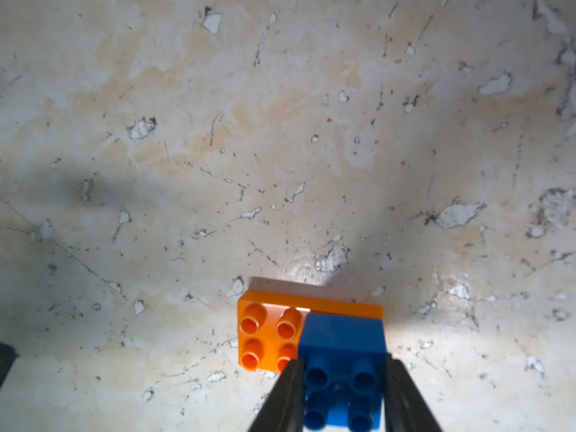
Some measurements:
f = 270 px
(1) Of the surface at (177, 286) and the surface at (468, 121), is the latter farther from the camera? Yes or no?
Solution: No
(2) How far is the surface at (190, 149) from where the picture was taken, in mm? No need to be exact. Tell me briefly.
Solution: It's 127 mm away.
(3) depth of the surface at (271, 132)
In mm, please. No need to be exact. Tell me briefly.
Solution: Roughly 115 mm.
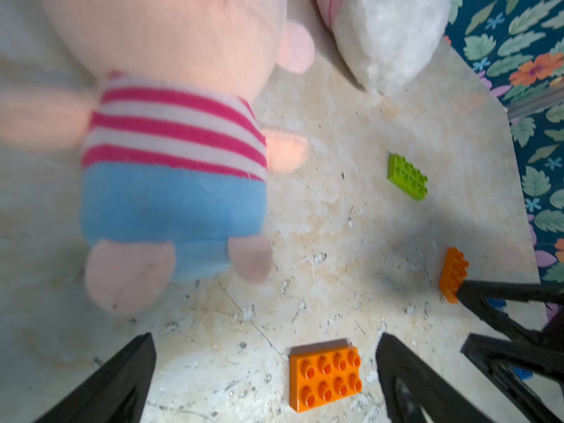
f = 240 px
(4) Of the surface at (296, 274) and the surface at (184, 34), is the latter farther from the camera? Yes or no?
Solution: No
(5) How far is the surface at (389, 39) from where the picture was taken, in mm? No need to be exact. Tell me briefly.
Solution: It's 200 mm away.
(6) depth of the surface at (187, 324)
In mm, please. No need to be exact. Tell me briefly.
Solution: Roughly 139 mm.
